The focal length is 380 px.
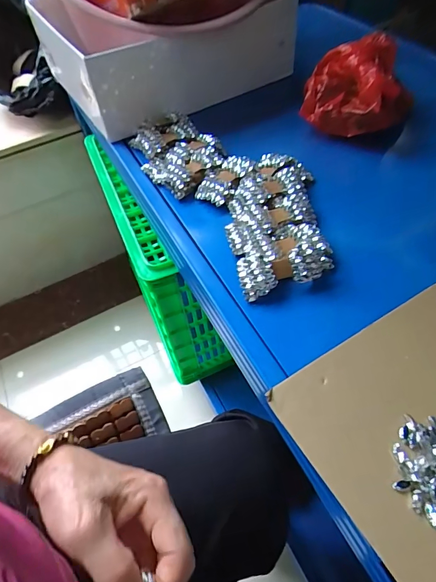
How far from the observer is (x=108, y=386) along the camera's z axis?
0.495m

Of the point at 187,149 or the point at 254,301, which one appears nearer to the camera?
the point at 254,301

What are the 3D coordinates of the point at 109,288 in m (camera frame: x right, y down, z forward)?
(-0.353, -0.008, 1.246)

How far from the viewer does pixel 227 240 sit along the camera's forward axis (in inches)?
17.20

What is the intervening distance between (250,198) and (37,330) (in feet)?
3.210

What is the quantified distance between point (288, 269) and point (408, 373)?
0.265 meters

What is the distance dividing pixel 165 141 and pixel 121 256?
2.634ft

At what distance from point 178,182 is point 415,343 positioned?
0.403 meters

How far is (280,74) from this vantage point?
0.681 m

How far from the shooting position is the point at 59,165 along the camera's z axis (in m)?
1.017

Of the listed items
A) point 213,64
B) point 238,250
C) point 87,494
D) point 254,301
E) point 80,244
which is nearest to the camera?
point 87,494

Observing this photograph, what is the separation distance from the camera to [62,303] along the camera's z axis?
1.248 m

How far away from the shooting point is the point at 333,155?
0.553m

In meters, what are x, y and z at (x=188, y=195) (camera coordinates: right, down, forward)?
(-0.039, -0.124, 0.499)

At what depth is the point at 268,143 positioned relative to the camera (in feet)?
1.782

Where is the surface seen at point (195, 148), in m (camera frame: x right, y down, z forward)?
(-0.031, -0.196, 0.527)

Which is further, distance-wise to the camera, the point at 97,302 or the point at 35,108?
the point at 97,302

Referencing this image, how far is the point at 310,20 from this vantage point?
2.933 feet

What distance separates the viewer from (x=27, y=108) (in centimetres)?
92.0

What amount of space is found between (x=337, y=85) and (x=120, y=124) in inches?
16.32

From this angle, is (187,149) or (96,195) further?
(96,195)

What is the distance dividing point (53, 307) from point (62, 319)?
65mm

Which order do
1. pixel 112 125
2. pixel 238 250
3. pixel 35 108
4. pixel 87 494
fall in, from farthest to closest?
pixel 35 108 → pixel 112 125 → pixel 238 250 → pixel 87 494
